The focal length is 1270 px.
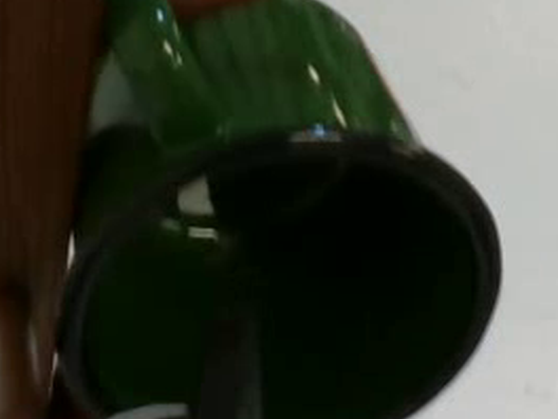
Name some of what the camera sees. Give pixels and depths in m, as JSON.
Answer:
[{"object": "green mug", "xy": [303, 267], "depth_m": 0.325}]

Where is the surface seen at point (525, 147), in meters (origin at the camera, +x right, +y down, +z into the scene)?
(0.129, -0.033, 0.664)

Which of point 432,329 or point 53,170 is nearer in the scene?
point 53,170

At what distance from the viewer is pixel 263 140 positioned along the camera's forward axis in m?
0.232

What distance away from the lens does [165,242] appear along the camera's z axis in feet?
1.072

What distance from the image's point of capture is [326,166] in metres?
0.334

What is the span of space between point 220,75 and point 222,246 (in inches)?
3.74

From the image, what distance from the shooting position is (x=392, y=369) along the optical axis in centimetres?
28.9

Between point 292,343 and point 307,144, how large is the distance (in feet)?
0.284

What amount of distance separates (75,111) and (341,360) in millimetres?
93

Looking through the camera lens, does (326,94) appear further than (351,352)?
No

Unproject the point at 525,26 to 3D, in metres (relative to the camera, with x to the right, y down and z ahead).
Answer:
(0.144, -0.107, 0.739)

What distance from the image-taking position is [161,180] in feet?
0.773

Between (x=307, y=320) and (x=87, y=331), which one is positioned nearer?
(x=87, y=331)

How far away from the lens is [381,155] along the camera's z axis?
0.236m

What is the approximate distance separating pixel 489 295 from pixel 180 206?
10.0cm

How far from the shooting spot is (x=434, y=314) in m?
0.284

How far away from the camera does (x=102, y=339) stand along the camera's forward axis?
27.4 cm
